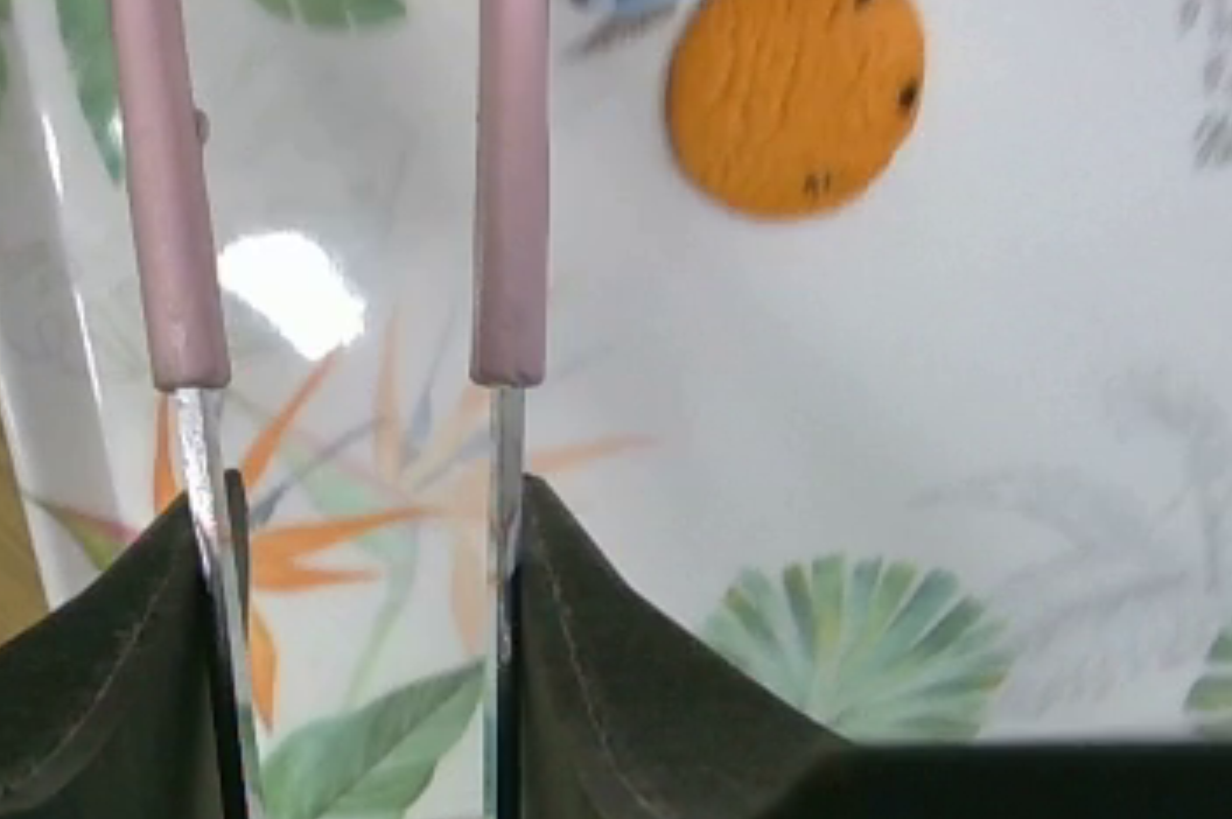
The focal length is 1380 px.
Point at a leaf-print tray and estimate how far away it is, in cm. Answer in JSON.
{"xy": [1125, 425], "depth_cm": 25.2}
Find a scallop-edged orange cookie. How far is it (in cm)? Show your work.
Location: (796, 71)
Opposite edges: (670, 85), (922, 85)
Apparent size = 922 - 670 = 252 px
Physical size ~ 4.0 cm
Distance from the camera = focal length * physical size / apparent size = 1380 * 4.0 / 252 = 21.9 cm
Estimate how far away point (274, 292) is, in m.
0.231
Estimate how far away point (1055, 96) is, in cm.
22.7
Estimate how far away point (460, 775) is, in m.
0.274
